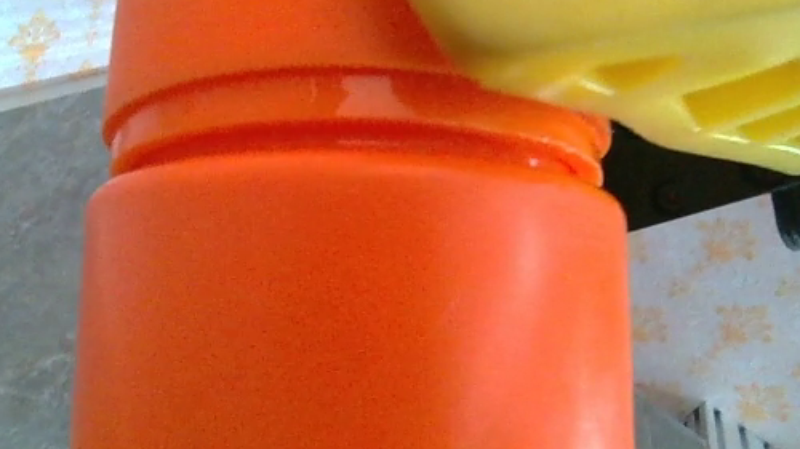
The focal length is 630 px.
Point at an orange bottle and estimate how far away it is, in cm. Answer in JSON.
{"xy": [354, 387], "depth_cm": 4.7}
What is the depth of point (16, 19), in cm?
55.2
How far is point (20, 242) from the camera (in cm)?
43.8
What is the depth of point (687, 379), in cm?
68.3
